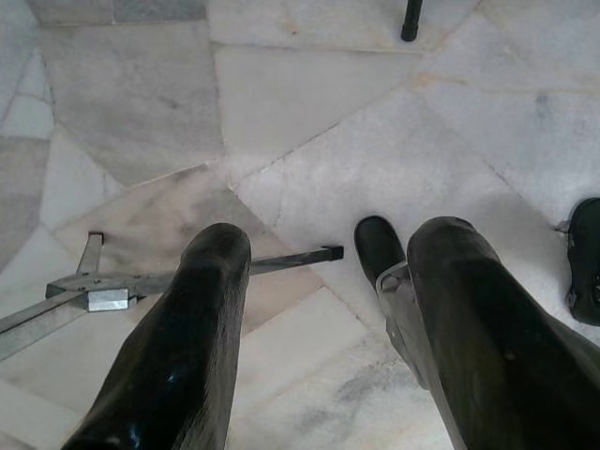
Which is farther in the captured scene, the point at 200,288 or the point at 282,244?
the point at 282,244

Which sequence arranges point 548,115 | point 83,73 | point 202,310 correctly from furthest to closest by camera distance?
point 83,73 > point 548,115 > point 202,310

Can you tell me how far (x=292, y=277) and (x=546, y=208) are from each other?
417mm

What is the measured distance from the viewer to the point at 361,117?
599 mm

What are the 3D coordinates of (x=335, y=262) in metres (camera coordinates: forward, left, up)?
(0.631, -0.058, -0.059)

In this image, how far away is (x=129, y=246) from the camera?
0.67 metres

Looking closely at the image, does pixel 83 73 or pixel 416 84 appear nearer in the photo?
pixel 416 84

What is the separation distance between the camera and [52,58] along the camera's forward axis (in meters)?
0.66

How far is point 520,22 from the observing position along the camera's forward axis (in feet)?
1.83

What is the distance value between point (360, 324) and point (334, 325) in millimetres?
44

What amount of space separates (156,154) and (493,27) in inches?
22.70

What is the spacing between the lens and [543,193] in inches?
22.83

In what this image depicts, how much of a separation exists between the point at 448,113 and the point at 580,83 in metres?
0.19

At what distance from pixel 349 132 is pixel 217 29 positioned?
274 mm

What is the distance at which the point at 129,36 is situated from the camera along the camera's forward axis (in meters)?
0.63

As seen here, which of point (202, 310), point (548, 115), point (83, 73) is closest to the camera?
point (202, 310)

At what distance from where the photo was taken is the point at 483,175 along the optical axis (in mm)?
588

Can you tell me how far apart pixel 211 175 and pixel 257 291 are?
0.695 feet

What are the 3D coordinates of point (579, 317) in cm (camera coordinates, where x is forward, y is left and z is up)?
(57.9, -43.5, -13.9)

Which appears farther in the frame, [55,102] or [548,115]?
[55,102]

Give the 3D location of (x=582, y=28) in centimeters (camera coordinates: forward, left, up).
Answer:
(54.9, -41.6, 29.5)

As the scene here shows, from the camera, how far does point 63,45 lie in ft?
2.13

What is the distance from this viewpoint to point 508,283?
0.07 m
